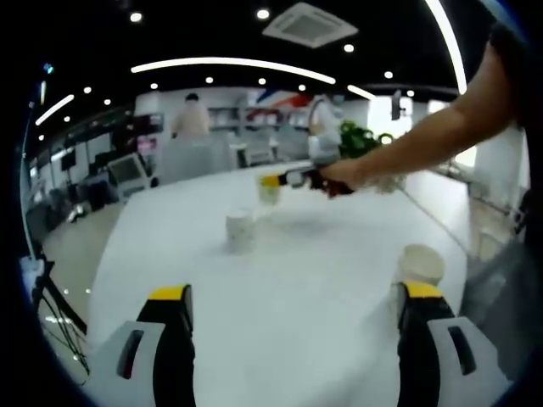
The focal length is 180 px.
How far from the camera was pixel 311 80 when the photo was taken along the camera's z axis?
530.0 centimetres

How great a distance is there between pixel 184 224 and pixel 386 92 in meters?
6.501

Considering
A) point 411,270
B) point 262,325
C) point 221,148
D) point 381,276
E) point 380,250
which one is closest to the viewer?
point 411,270

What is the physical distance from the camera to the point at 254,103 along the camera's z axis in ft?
15.551

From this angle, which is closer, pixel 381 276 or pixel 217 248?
pixel 381 276

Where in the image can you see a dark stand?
(65, 308)

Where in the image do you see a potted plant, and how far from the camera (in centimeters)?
(363, 141), 70.4 centimeters

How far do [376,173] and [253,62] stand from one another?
3.940m

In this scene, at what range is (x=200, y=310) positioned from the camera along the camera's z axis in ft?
0.731

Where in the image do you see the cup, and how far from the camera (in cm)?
(269, 191), 41.8 cm

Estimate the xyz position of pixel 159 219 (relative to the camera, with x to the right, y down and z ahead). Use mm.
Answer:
(-430, 34, 486)

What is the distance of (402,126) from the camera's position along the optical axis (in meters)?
4.410

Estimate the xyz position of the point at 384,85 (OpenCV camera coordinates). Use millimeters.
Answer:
(2670, -3481, 3687)

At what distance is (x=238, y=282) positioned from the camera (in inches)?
11.37

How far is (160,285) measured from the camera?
0.827ft

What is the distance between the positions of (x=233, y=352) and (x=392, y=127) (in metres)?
6.299

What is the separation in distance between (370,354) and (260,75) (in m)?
6.167

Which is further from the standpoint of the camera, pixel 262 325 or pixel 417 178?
pixel 417 178

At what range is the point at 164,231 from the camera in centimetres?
42.0

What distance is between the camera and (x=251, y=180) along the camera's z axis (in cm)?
88.9
